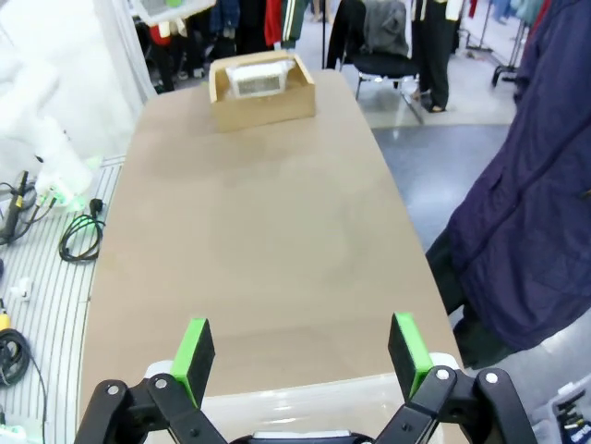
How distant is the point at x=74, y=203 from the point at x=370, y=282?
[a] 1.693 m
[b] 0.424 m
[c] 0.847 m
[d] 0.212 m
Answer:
[c] 0.847 m
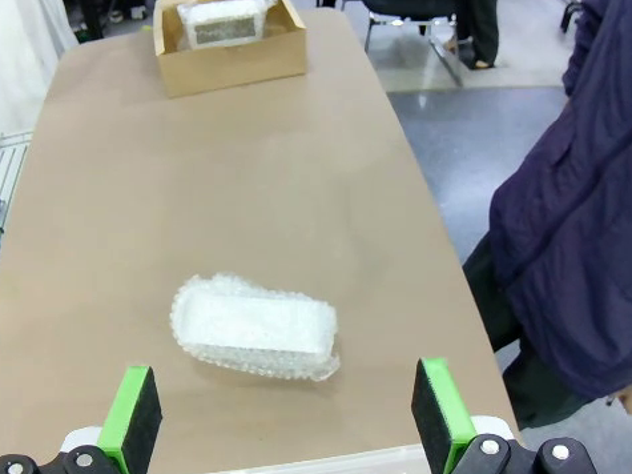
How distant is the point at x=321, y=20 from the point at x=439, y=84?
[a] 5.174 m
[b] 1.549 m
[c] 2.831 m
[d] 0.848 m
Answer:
[b] 1.549 m
